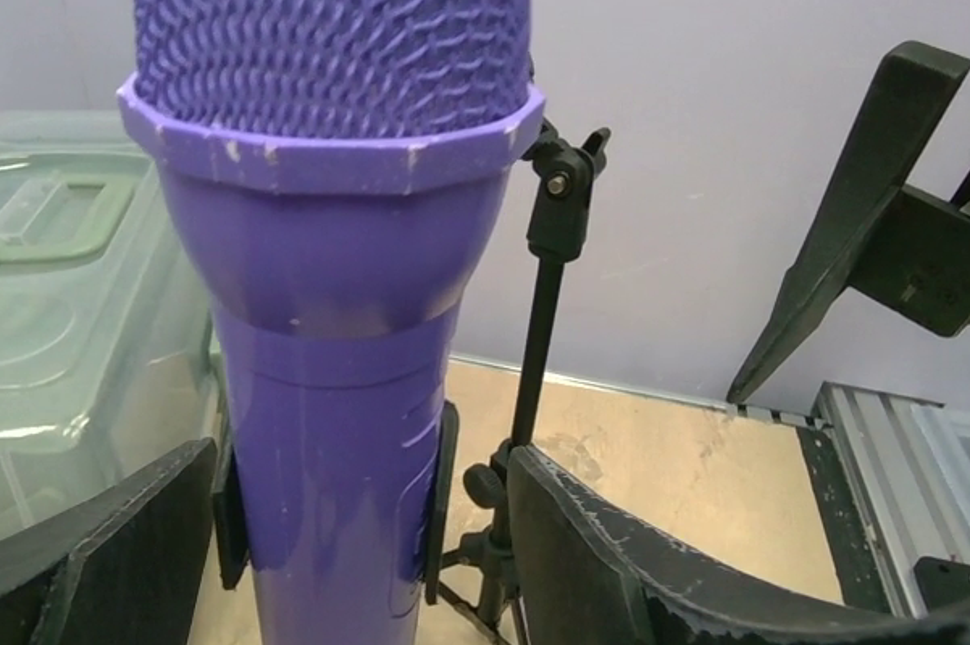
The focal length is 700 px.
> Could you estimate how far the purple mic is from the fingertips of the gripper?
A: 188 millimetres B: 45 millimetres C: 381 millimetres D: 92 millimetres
D: 92 millimetres
